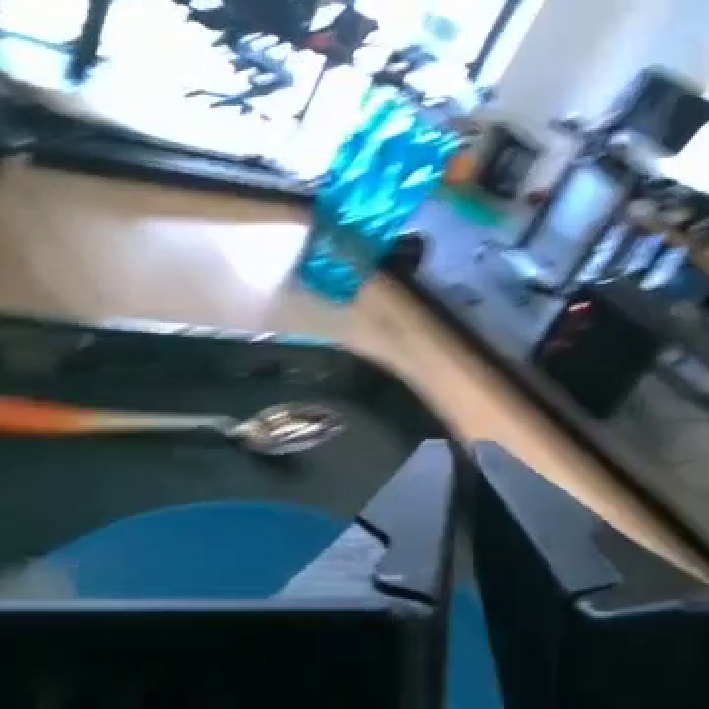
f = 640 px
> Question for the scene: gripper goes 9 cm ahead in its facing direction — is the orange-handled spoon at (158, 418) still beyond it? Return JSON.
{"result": true}
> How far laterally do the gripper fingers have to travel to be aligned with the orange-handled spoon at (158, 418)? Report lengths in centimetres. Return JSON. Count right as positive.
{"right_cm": -13.2}
